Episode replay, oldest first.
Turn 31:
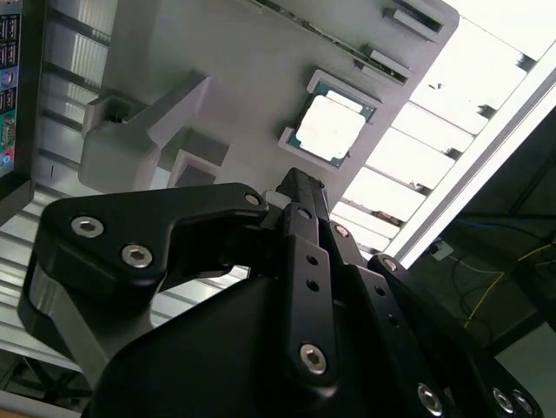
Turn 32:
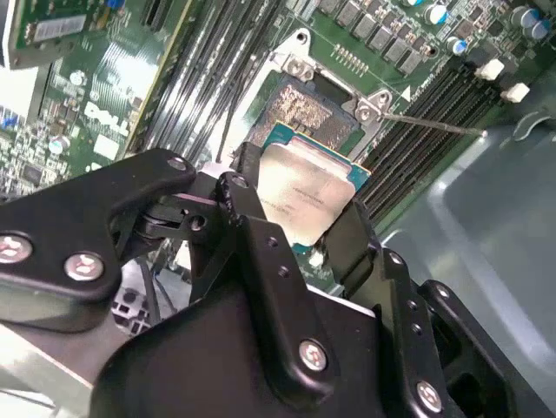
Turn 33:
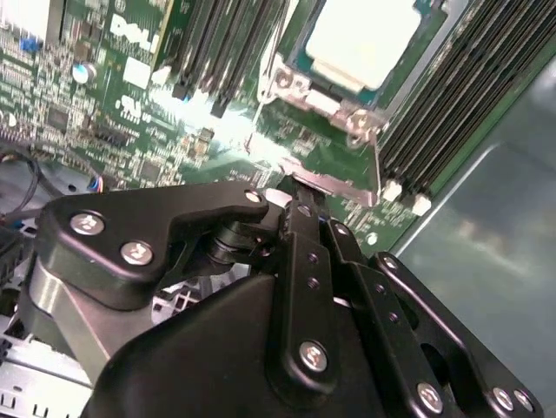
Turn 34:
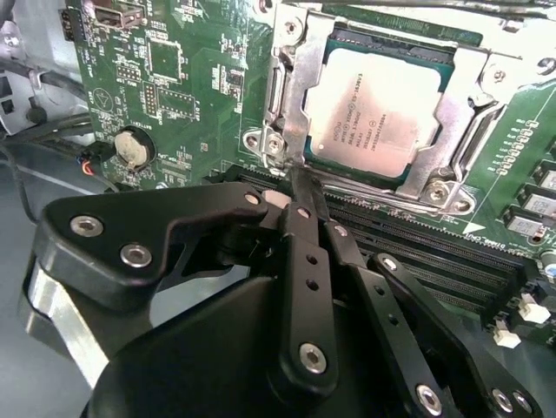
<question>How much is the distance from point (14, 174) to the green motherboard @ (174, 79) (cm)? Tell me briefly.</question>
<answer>roughly 13.2 centimeters</answer>
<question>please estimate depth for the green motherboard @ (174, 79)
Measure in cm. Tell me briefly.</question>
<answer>It's roughly 15.7 centimeters from the lens.</answer>
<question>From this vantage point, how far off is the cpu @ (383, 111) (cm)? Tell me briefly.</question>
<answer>Its depth is about 12.5 centimeters.</answer>
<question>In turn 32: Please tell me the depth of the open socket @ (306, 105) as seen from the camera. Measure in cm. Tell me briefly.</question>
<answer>Approximately 19.3 centimeters.</answer>
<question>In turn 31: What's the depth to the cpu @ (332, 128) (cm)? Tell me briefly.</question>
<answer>It's roughly 26.0 centimeters from the lens.</answer>
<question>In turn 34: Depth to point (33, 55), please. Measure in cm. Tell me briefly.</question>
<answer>The depth is 19.5 centimeters.</answer>
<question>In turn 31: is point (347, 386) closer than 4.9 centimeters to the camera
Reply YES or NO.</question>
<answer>NO</answer>
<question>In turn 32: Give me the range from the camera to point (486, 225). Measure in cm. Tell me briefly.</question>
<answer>I'd say 17.9 centimeters.</answer>
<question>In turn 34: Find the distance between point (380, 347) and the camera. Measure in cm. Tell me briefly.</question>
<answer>7.5 centimeters or so.</answer>
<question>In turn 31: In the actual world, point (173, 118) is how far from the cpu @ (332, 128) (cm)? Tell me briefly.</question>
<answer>That's roughly 11.8 centimeters.</answer>
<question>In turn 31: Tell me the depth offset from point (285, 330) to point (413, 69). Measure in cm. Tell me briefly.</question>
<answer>18.4 centimeters behind.</answer>
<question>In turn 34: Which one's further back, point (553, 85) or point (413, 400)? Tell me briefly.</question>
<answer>I'd go with point (553, 85).</answer>
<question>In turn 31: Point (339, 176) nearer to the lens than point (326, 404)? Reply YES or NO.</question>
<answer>NO</answer>
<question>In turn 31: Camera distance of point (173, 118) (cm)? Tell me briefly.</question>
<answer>Roughly 20.3 centimeters.</answer>
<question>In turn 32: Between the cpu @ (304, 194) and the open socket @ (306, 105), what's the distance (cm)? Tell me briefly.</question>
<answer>Approximately 7.1 centimeters.</answer>
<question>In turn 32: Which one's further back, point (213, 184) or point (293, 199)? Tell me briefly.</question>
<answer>Point (293, 199).</answer>
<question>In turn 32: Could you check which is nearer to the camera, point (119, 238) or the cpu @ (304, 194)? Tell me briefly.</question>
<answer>Looks like point (119, 238).</answer>
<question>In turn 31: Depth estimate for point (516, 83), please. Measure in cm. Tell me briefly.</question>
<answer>Depth: 25.7 centimeters.</answer>
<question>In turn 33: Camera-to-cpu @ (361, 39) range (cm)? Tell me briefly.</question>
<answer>I'd estimate 16.3 centimeters.</answer>
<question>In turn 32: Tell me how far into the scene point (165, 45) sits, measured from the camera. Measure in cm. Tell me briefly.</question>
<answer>That's 18.1 centimeters.</answer>
